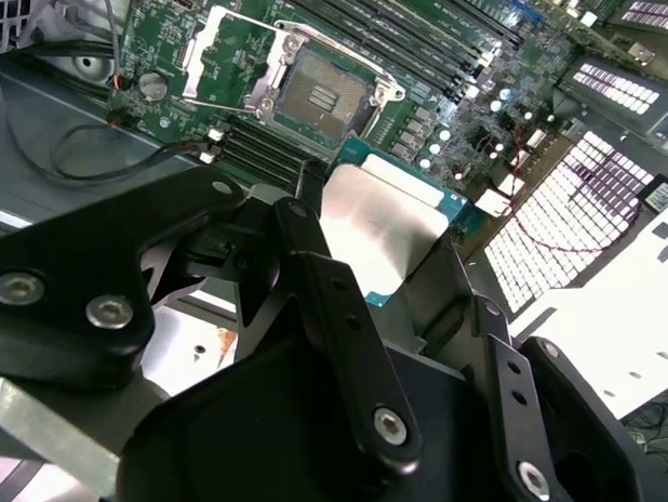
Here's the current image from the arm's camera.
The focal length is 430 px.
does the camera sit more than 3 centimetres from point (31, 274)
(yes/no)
Yes
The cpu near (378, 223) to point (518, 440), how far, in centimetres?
8.3 centimetres
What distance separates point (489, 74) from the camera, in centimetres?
29.9 centimetres
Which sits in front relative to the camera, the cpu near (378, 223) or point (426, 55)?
The cpu near (378, 223)
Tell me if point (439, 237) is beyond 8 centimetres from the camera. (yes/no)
Yes
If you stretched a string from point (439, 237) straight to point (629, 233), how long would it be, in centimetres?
12.7 centimetres
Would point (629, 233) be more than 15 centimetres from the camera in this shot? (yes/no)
Yes
